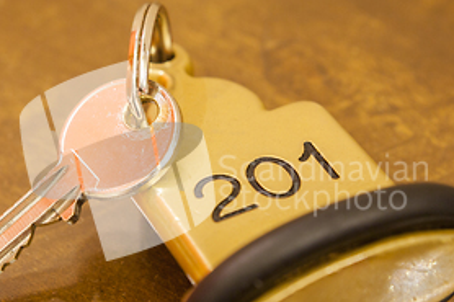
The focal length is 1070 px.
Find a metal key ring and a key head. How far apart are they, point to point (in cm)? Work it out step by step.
Metal key ring: at (144, 54), depth ≈ 19.9 cm
Key head: at (120, 142), depth ≈ 19.5 cm
Offset in the image plane ≈ 1.7 cm
Depth offset = 19.9 − 19.5 = 0.4 cm
Straight-line distance = √(offset in the image plane² + depth offset²) = √(1.7² + 0.4²) = 1.7 cm
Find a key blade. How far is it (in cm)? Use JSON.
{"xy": [5, 239], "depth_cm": 19.4}
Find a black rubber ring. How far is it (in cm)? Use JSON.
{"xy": [312, 252], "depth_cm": 16.3}
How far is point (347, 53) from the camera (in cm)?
24.5
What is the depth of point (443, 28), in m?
0.251
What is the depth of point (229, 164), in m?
0.190
